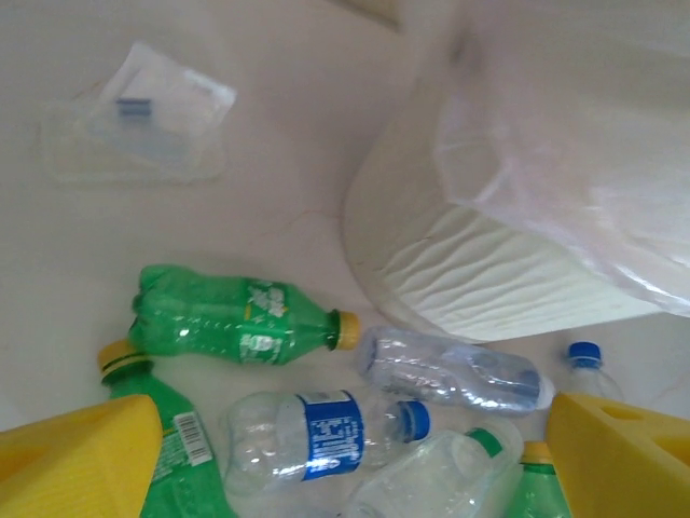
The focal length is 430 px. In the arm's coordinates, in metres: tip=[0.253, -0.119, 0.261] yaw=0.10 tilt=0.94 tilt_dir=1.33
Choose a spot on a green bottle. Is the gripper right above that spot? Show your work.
Green bottle: at (232, 318)
Spot straight below the gripper: (214, 438)
Error right in the picture ≈ -0.002 m
Error up in the picture ≈ 0.072 m
Picture right, in the arm's axes = (cos(yaw), sin(yaw)) = (cos(0.10), sin(0.10)) = (0.995, 0.100)
Picture up, in the arm's axes = (-sin(yaw), cos(yaw)) = (-0.100, 0.995)
Move = error right × picture right + error up × picture up = -0.002 × (0.995, 0.100) + 0.072 × (-0.100, 0.995) = (-0.009, 0.071) m
Target = tip + move = (0.253, -0.119) + (-0.009, 0.071) = (0.244, -0.048) m
Length of the move = √((-0.009)² + 0.071²) = 0.072 m
Lined up (within 0.02 m)? 0.072 ≥ 0.02, so no
